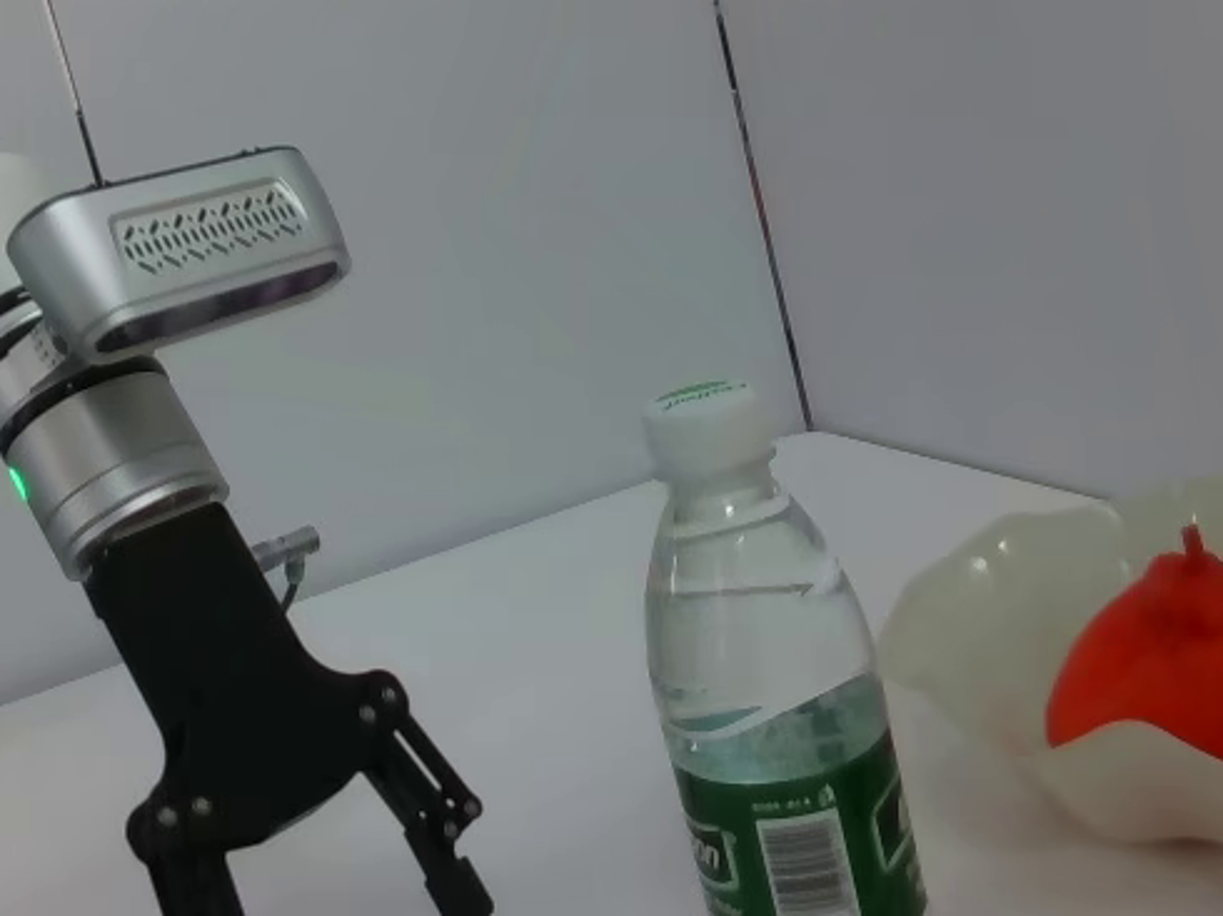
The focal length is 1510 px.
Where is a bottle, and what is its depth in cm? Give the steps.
Position in the image: (767, 720)
Opposite edges: (653, 685), (870, 636)
Apparent size = sqrt((870 - 653)^2 + (685 - 636)^2) = 222 px
Real size: about 5.9 cm
Depth = focal length * real size / apparent size = 1510 * 5.9 / 222 = 40.1 cm
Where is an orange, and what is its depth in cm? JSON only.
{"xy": [1141, 655], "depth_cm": 47.1}
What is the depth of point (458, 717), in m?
0.686
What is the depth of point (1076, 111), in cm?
69.8
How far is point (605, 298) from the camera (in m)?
0.965
